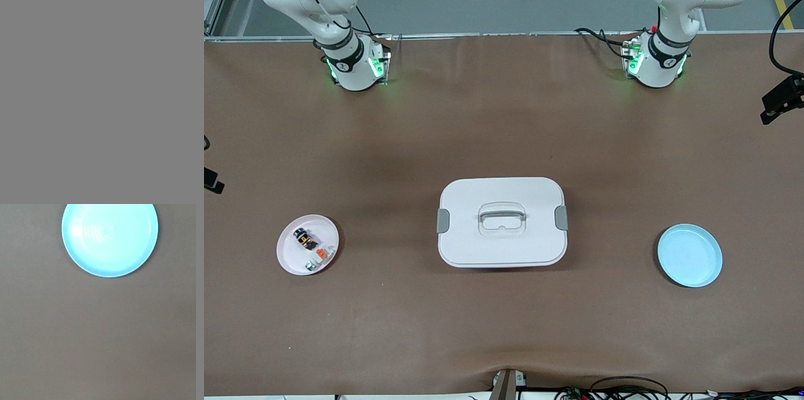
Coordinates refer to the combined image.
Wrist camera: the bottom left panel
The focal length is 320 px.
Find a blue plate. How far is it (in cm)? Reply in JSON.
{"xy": [110, 228], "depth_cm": 62.4}
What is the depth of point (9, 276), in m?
0.657
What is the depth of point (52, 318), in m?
0.667
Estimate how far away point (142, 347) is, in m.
0.666
